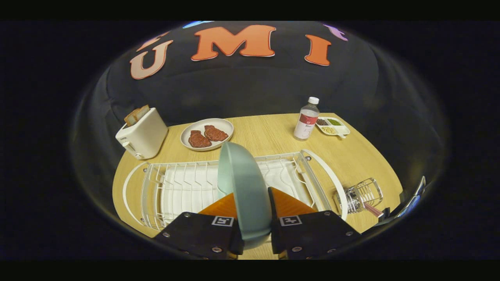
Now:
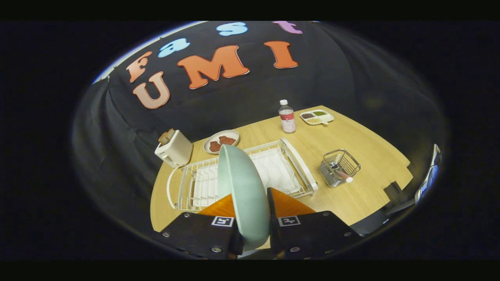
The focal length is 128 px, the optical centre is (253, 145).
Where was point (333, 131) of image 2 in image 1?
[348, 148]
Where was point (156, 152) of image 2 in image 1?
[117, 136]
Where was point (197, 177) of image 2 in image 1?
[164, 185]
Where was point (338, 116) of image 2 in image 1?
[353, 131]
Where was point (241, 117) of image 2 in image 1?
[238, 104]
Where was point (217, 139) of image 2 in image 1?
[201, 128]
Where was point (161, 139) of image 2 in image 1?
[128, 118]
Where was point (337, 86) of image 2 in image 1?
[353, 97]
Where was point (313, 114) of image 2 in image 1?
[327, 122]
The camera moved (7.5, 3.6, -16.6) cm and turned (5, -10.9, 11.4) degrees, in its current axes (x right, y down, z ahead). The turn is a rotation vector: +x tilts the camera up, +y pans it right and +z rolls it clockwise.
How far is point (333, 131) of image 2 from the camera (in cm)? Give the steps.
In image 1: (348, 148)
Lens distortion: too large to triangulate
Depth ≈ 47.6 cm
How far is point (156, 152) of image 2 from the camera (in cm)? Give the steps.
In image 1: (117, 136)
Lens distortion: too large to triangulate
Depth ≈ 49.4 cm
